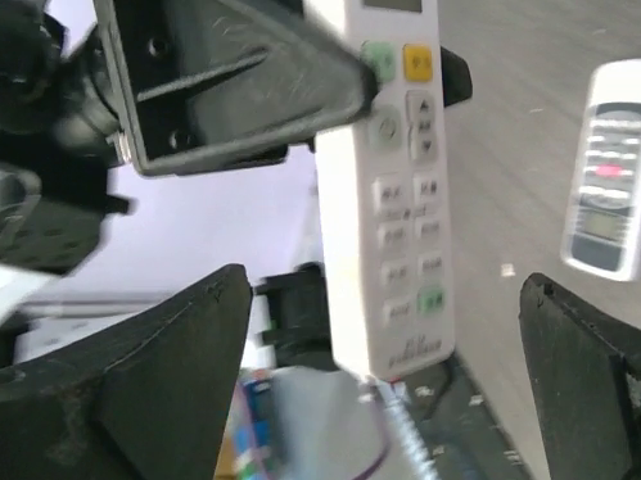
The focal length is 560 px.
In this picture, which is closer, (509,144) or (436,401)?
(509,144)

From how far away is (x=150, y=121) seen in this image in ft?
0.58

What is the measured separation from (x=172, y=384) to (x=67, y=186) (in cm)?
21.7

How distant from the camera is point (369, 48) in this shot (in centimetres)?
14.4

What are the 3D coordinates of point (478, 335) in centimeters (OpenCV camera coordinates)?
(13.7, 8.2, 46.8)

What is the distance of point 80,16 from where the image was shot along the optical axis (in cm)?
61.0

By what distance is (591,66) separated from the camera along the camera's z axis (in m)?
0.36

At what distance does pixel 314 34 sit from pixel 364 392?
57.7cm

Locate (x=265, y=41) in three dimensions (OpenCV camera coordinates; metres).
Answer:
(-0.015, -0.054, 0.153)

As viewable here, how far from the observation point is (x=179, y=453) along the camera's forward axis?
107 millimetres

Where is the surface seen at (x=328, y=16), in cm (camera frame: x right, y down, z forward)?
(0.2, -5.9, 14.5)

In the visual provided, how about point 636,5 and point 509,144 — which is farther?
point 509,144

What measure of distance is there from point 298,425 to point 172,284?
11.31 inches

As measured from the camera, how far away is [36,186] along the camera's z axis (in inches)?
11.12

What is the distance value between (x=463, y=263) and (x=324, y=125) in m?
0.38

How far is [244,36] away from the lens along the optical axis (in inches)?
6.21

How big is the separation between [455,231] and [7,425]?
18.48 inches

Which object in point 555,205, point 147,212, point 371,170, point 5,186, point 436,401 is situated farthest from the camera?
point 147,212

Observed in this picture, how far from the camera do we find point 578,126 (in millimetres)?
367

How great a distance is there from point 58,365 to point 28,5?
20.8 centimetres

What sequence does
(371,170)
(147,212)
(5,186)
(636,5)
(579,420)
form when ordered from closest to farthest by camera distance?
(579,420) < (371,170) < (5,186) < (636,5) < (147,212)

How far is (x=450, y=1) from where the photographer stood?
20.58 inches
